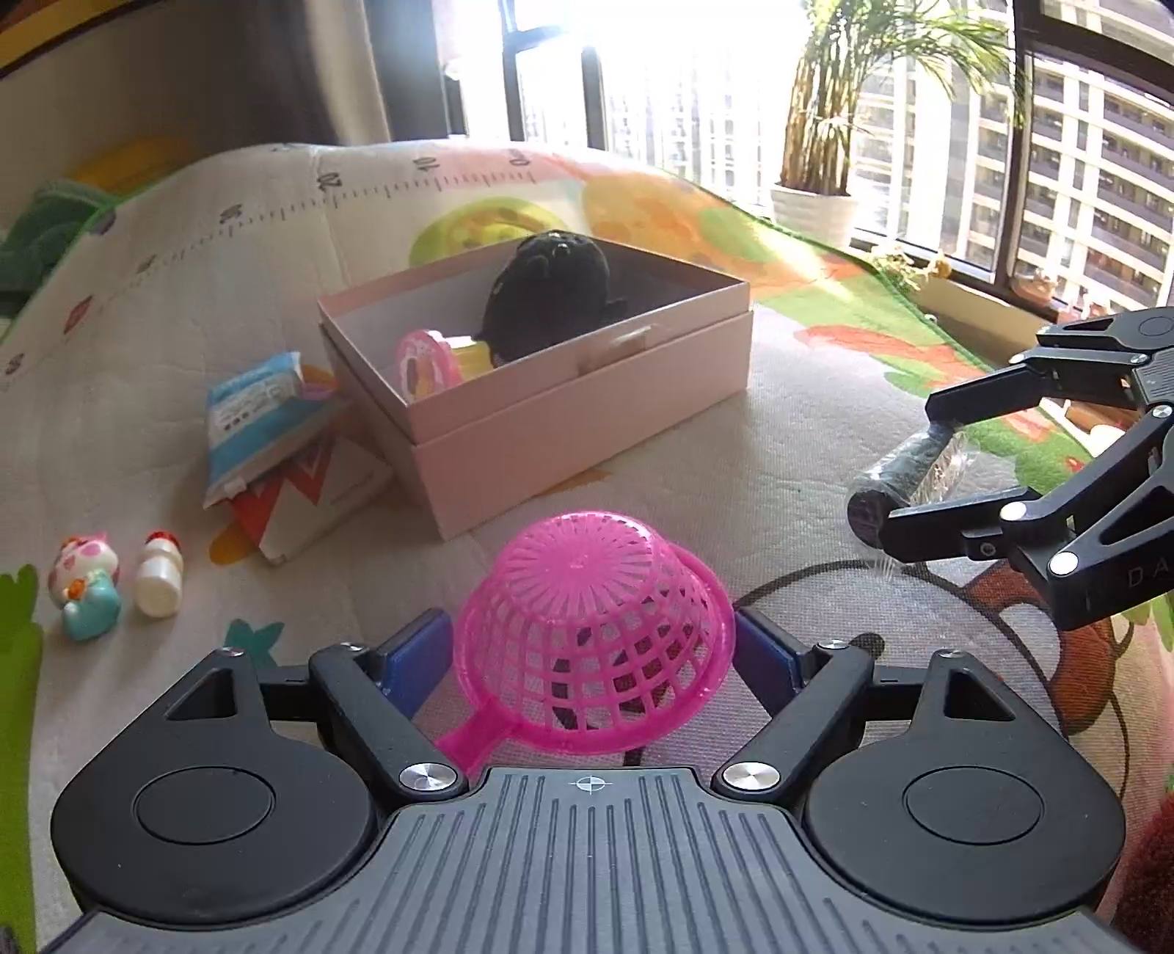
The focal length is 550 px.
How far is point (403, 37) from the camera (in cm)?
73.2
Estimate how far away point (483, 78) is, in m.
2.67
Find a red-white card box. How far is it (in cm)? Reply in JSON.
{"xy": [308, 505], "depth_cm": 25.1}
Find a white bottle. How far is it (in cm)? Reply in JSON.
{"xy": [158, 573], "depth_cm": 19.5}
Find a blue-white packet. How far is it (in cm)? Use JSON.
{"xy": [253, 418], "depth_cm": 26.0}
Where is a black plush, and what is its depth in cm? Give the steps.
Position in the image: (551, 293)
Endpoints: (483, 315), (607, 265)
Size in the image = √((607 − 483)² + (315 − 265)²) = 134 px
Real size ≈ 8.0 cm
Depth = focal length × real size ÷ size in the image = 550 × 8.0 ÷ 134 = 32.8 cm
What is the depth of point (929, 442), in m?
0.18
